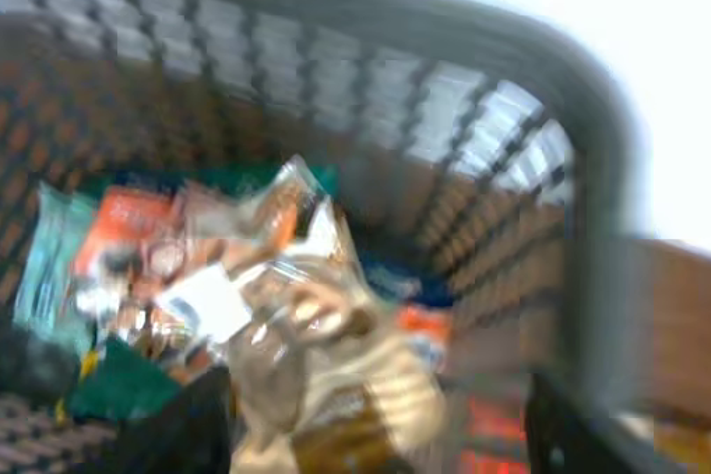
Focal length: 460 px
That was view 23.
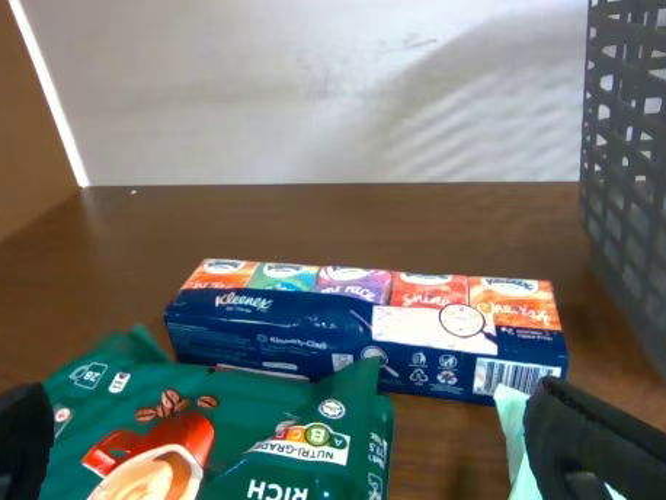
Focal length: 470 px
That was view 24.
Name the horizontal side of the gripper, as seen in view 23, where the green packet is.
left
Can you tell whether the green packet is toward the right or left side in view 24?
left
